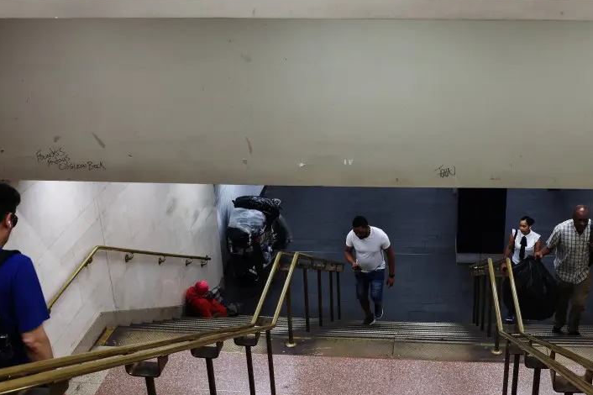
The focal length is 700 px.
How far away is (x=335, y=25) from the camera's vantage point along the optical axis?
179 inches

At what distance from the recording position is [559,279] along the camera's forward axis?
700 centimetres

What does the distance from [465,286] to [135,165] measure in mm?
5701

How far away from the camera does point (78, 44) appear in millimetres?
4821

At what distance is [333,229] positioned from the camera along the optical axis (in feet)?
36.3

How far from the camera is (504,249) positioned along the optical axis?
10161mm

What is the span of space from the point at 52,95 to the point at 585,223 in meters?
4.81

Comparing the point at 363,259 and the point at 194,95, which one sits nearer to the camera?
the point at 194,95

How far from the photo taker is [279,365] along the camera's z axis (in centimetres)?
622

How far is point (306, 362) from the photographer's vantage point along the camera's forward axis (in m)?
6.21

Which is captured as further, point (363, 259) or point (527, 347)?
point (363, 259)

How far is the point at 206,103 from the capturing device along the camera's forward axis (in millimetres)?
4901

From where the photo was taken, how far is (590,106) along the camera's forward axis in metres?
4.53

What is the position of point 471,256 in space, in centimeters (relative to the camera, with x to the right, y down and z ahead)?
(255, 86, 1008)

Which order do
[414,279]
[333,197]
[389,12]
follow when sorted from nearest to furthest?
[389,12]
[414,279]
[333,197]

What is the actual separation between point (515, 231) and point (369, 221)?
366 cm

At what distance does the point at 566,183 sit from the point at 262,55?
2.30 metres

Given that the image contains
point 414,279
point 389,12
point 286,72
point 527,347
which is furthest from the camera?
point 414,279

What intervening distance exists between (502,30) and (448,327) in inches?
163

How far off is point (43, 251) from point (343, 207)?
653cm

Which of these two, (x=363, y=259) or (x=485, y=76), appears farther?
(x=363, y=259)

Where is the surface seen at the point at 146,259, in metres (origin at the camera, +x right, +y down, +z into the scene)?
(-1.69, 0.69, 8.08)

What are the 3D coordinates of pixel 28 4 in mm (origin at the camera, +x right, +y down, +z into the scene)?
(-1214, -879, 3197)
